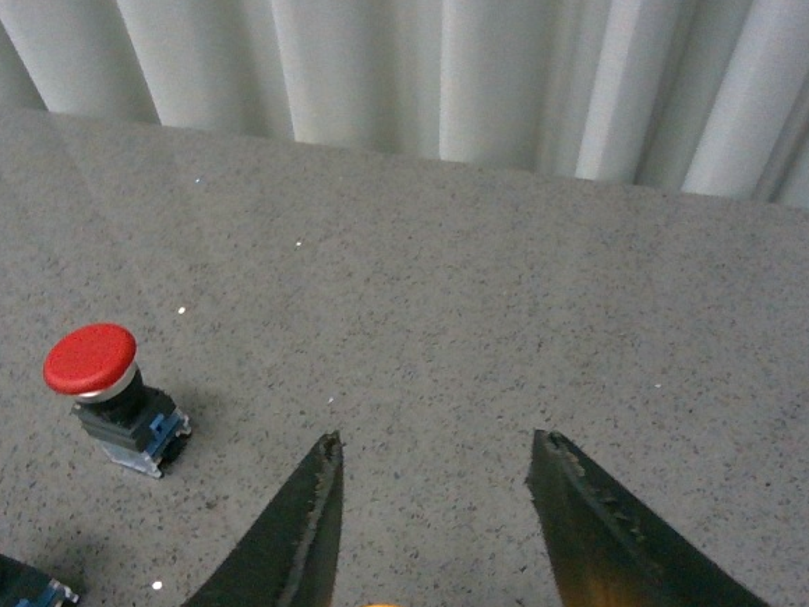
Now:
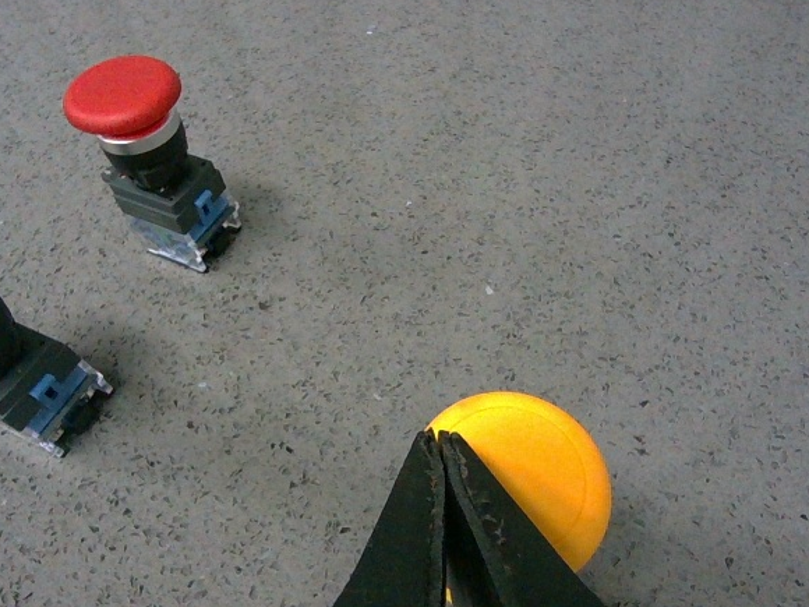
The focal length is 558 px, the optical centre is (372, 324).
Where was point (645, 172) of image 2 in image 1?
[521, 356]
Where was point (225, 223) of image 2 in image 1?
[177, 433]
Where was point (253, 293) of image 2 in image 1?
[201, 494]
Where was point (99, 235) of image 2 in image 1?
[69, 448]
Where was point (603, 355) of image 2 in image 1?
[489, 527]
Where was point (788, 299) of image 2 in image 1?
[635, 462]
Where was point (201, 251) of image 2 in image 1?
[157, 462]
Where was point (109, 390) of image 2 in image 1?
[75, 598]
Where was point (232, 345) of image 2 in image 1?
[183, 545]
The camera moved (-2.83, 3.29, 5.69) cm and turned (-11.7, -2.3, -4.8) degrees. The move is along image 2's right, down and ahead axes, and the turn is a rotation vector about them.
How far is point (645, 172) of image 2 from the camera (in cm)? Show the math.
Same point in image 1: (521, 356)
Lens distortion: small
Corrected for the turn = (521, 356) rotated by (11.7, 2.3, 4.8) degrees = (548, 255)
Shift in x = 548 − 645 = -97 px
Pixels from centre = 548 − 372 = 176 px
Depth = (focal length × move right − pixels from centre × move ahead) / shift = (558 × (-2.83) − 176 × 5.69) / (-97) = (-1579.14 − 1001.44) / (-97) = -2580.58 / (-97) = 26.6 cm
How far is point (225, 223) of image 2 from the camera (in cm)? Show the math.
Same point in image 1: (177, 433)
Lens distortion: small
Corrected for the turn = (177, 433) rotated by (11.7, 2.3, 4.8) degrees = (201, 302)
Shift in y = 302 − 223 = 79 px
Pixels from centre = 302 − 324 = -22 px
Depth = (focal length × move down − pixels from centre × move ahead) / shift = (558 × 3.29 − (-22) × 5.69) / 79 = (1835.82 − (-125.18)) / 79 = 1961 / 79 = 24.8 cm
